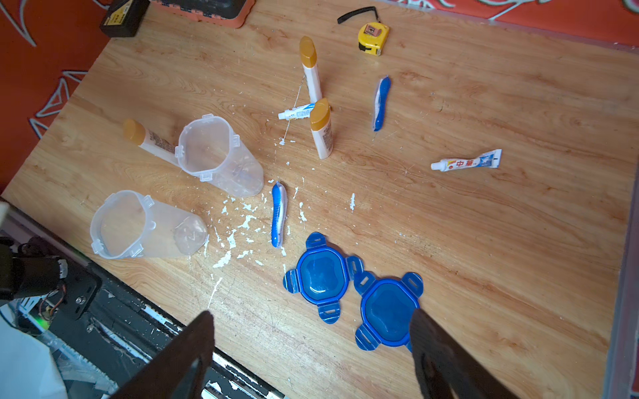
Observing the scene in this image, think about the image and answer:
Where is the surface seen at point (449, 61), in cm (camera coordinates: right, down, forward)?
(26.4, -23.9, 43.0)

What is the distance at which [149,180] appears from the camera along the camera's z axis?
1.506ft

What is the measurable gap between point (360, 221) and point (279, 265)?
155 mm

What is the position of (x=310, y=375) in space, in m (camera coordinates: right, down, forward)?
(-0.003, 0.252, 0.333)

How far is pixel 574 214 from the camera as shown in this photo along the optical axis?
336 millimetres

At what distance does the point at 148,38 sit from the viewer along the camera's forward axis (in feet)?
1.86

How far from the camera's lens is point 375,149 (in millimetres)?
406

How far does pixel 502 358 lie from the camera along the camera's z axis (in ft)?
1.00

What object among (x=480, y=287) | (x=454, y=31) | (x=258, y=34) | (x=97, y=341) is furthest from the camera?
(x=258, y=34)

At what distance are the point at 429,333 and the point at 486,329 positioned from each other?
0.34 m

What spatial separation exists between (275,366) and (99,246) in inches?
11.34

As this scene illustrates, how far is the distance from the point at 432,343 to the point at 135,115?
65.5cm

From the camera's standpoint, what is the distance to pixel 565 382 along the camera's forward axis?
0.29 meters

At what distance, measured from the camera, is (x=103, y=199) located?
464 millimetres

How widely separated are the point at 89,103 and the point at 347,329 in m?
0.74

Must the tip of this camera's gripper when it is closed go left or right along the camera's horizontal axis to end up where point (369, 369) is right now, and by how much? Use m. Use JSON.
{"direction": "right", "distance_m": 0.082}

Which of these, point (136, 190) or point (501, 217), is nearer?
point (501, 217)

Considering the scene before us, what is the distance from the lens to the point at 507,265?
1.088ft

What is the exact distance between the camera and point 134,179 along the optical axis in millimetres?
465

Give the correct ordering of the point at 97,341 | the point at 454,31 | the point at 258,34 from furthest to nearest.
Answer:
the point at 258,34 > the point at 454,31 > the point at 97,341

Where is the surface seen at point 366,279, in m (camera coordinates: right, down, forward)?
(0.084, 0.124, 0.351)

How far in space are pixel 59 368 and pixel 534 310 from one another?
76.4 cm

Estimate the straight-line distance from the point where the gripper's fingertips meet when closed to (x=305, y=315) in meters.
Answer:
0.29

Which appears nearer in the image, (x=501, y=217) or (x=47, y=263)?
(x=501, y=217)

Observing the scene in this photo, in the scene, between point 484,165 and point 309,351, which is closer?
point 309,351

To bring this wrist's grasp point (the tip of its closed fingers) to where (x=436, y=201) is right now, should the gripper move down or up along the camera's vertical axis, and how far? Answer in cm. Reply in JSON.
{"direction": "up", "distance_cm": 4.0}

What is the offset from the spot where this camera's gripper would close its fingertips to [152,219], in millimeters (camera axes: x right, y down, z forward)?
(-207, -20, 194)
